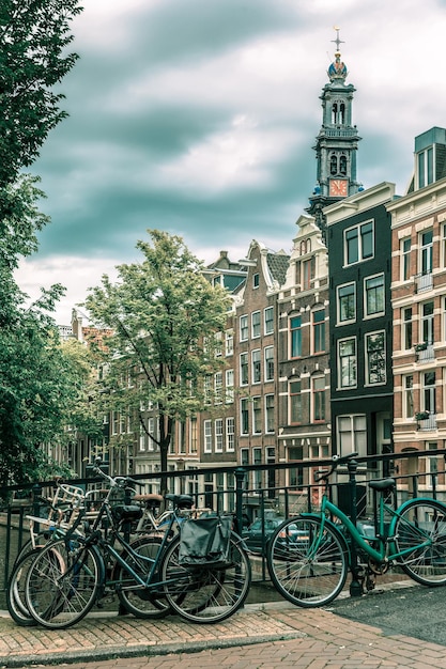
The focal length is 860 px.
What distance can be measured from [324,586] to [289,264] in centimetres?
3985

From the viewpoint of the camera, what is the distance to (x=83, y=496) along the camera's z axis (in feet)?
24.7

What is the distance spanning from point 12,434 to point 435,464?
19.0 metres

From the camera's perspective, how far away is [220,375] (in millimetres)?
49094

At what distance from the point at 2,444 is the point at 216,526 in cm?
1350

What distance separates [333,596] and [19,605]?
2.65 m

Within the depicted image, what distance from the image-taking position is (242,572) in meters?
7.05

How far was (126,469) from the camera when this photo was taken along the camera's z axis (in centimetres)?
6247

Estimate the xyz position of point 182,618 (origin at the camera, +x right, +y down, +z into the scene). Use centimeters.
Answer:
(-33, 233, 706)

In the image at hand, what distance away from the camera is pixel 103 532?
725 cm

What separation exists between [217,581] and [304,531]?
37.7 inches

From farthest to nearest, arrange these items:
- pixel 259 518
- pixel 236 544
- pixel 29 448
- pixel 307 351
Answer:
1. pixel 307 351
2. pixel 29 448
3. pixel 259 518
4. pixel 236 544

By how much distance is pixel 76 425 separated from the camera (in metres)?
46.2

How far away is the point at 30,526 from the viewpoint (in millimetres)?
8328

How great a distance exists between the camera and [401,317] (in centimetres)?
3584

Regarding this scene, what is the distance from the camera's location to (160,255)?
36125 millimetres

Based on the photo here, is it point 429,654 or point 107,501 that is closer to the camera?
point 429,654

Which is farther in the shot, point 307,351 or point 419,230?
point 307,351

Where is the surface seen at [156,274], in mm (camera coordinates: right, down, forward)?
(-2804, -2556, 36375)

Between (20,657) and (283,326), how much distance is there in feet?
124

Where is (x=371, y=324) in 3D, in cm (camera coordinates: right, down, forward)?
(650, -44, 3762)

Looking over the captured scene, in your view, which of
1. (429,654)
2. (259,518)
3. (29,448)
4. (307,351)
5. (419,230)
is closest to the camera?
(429,654)

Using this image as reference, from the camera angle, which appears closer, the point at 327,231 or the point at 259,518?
the point at 259,518
